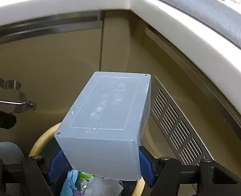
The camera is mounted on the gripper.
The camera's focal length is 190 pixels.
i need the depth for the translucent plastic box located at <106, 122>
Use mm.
Looks like 119 mm.

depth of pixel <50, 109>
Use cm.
Somewhere near 45.9 cm.

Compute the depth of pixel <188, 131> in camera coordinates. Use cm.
30.7 cm from the camera.

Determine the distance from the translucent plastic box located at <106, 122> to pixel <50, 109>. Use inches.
Around 14.9 in.

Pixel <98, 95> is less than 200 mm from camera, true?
Yes.

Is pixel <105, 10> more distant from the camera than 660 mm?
No.

